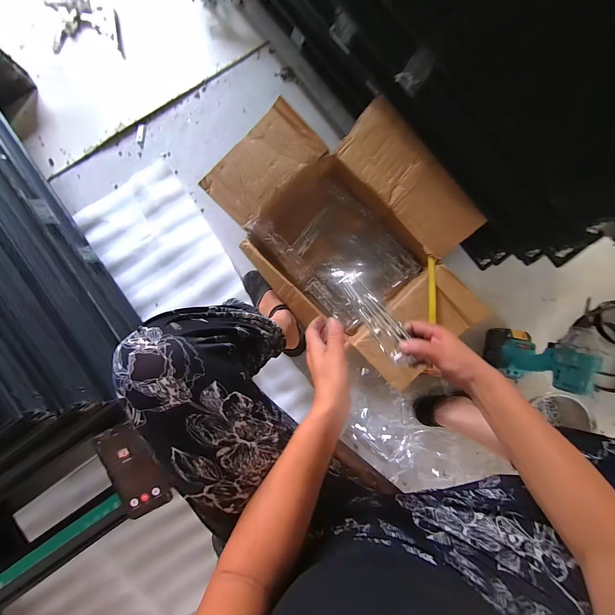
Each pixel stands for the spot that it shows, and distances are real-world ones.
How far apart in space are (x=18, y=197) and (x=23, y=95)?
1.685 ft

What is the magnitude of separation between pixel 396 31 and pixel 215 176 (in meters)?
0.406

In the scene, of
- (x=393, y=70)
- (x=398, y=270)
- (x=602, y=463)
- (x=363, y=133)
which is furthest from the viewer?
(x=398, y=270)

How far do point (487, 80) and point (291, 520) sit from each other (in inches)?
23.41

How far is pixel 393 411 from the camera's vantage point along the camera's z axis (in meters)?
0.768

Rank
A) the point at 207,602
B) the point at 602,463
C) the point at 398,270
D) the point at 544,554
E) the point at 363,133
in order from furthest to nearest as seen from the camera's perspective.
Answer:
the point at 398,270, the point at 363,133, the point at 602,463, the point at 544,554, the point at 207,602

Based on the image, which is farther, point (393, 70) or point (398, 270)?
point (398, 270)

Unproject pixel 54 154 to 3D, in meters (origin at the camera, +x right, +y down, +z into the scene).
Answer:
(-0.707, -0.429, 0.813)

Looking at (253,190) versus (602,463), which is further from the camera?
(253,190)

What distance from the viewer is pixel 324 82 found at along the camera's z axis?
75.1cm

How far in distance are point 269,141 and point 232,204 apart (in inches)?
6.30

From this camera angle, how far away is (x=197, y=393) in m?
0.310

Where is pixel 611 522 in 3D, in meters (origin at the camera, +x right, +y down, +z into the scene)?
(0.309, 0.219, 0.295)

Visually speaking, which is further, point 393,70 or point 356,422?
point 356,422

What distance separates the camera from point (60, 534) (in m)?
0.505

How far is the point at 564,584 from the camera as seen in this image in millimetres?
352

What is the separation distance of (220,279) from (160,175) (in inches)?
13.50

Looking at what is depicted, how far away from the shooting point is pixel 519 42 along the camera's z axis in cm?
32.8

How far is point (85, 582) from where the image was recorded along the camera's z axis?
0.780 m

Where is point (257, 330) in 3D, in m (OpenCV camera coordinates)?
(-0.082, 0.039, 0.480)

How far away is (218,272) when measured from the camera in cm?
78.7

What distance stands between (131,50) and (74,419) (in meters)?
1.000

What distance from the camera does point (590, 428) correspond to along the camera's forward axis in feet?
2.412
